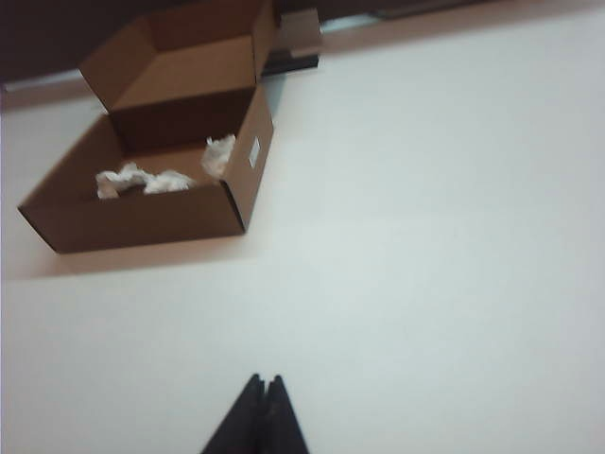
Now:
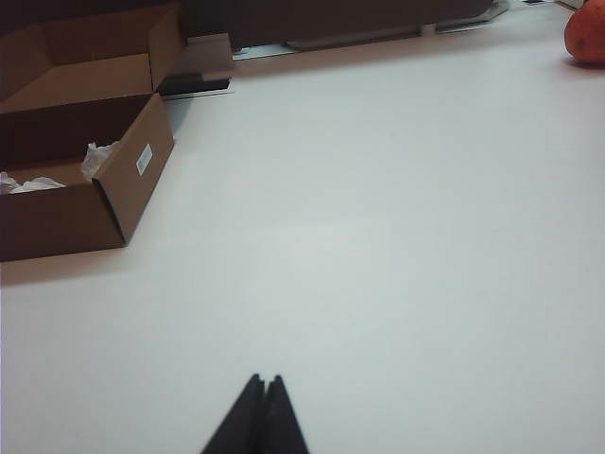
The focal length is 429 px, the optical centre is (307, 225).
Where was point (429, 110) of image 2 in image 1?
[530, 87]
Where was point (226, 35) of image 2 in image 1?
[315, 10]
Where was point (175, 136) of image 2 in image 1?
[274, 121]
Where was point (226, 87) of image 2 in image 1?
[316, 64]
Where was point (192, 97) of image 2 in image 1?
[284, 76]
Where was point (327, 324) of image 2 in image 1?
[432, 318]
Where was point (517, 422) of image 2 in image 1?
out of view
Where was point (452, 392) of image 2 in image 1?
[552, 389]
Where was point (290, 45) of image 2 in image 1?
[375, 14]
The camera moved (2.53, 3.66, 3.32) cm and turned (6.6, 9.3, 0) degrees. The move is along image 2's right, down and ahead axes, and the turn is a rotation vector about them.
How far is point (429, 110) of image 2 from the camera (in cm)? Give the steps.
In image 1: (530, 87)
Lens distortion: small
Without the rotation = (530, 87) rotated by (-6.6, -9.3, 0) degrees = (443, 147)
Disparity in y = 147 - 110 = 37 px
Pixels from centre = 147 - 225 = -78 px
Depth = (focal length * move down - pixels from centre * move ahead) / disparity = (429 * 3.66 - (-78) * 3.32) / 37 = (1570.14 - (-258.96)) / 37 = 1829.1 / 37 = 49.4 cm
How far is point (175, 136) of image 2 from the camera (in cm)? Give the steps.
In image 1: (274, 121)
Lens distortion: small
Without the rotation = (274, 121) rotated by (-6.6, -9.3, 0) degrees = (204, 170)
Disparity in y = 170 - 136 = 34 px
Pixels from centre = 170 - 225 = -55 px
Depth = (focal length * move down - pixels from centre * move ahead) / disparity = (429 * 3.66 - (-55) * 3.32) / 34 = (1570.14 - (-182.6)) / 34 = 1752.74 / 34 = 51.6 cm
